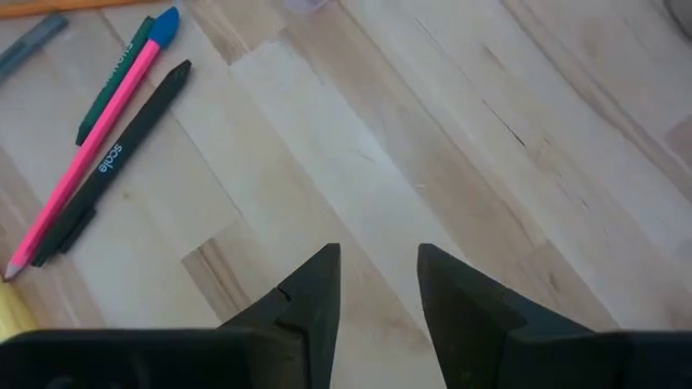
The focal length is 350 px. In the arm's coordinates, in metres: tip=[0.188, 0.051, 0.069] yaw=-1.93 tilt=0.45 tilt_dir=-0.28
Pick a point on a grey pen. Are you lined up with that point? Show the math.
Grey pen: pixel (35, 43)
Going straight down, the gripper lands at: (371, 245)
Offset right in the image ≈ -0.209 m
Offset up in the image ≈ 0.124 m
Image right, in the arm's axes = (cos(yaw), sin(yaw)) = (cos(-1.93), sin(-1.93)) = (-0.352, -0.936)
Image up, in the arm's axes = (-sin(yaw), cos(yaw)) = (0.936, -0.352)
Move = offset right × image right + offset up × image up = -0.209 × (-0.352, -0.936) + 0.124 × (0.936, -0.352) = (0.190, 0.152) m
Goal = tip + move = (0.188, 0.051) + (0.190, 0.152) = (0.378, 0.203) m
Distance to move = √(0.190² + 0.152²) = 0.243 m
Lined up (within 0.02 m)? 0.243 ≥ 0.02, so no
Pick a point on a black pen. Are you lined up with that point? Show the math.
Black pen: pixel (78, 214)
Going straight down, the gripper lands at: (371, 245)
Offset right in the image ≈ -0.167 m
Offset up in the image ≈ 0.016 m
Image right, in the arm's axes = (cos(yaw), sin(yaw)) = (cos(-1.93), sin(-1.93)) = (-0.352, -0.936)
Image up, in the arm's axes = (-sin(yaw), cos(yaw)) = (0.936, -0.352)
Move = offset right × image right + offset up × image up = -0.167 × (-0.352, -0.936) + 0.016 × (0.936, -0.352) = (0.074, 0.151) m
Goal = tip + move = (0.188, 0.051) + (0.074, 0.151) = (0.262, 0.202) m
Distance to move = √(0.074² + 0.151²) = 0.168 m
Lined up (within 0.02 m)? 0.168 ≥ 0.02, so no
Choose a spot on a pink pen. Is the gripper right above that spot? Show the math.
Pink pen: pixel (164, 27)
Going straight down, the gripper lands at: (371, 245)
Offset right in the image ≈ -0.124 m
Offset up in the image ≈ 0.130 m
Image right, in the arm's axes = (cos(yaw), sin(yaw)) = (cos(-1.93), sin(-1.93)) = (-0.352, -0.936)
Image up, in the arm's axes = (-sin(yaw), cos(yaw)) = (0.936, -0.352)
Move = offset right × image right + offset up × image up = -0.124 × (-0.352, -0.936) + 0.130 × (0.936, -0.352) = (0.165, 0.070) m
Goal = tip + move = (0.188, 0.051) + (0.165, 0.070) = (0.353, 0.121) m
Distance to move = √(0.165² + 0.070²) = 0.179 m
Lined up (within 0.02 m)? 0.179 ≥ 0.02, so no
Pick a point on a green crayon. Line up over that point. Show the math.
Green crayon: pixel (133, 49)
Going straight down, the gripper lands at: (371, 245)
Offset right in the image ≈ -0.143 m
Offset up in the image ≈ 0.116 m
Image right, in the arm's axes = (cos(yaw), sin(yaw)) = (cos(-1.93), sin(-1.93)) = (-0.352, -0.936)
Image up, in the arm's axes = (-sin(yaw), cos(yaw)) = (0.936, -0.352)
Move = offset right × image right + offset up × image up = -0.143 × (-0.352, -0.936) + 0.116 × (0.936, -0.352) = (0.159, 0.093) m
Goal = tip + move = (0.188, 0.051) + (0.159, 0.093) = (0.347, 0.144) m
Distance to move = √(0.159² + 0.093²) = 0.184 m
Lined up before moving (within 0.02 m)? 0.184 ≥ 0.02, so no
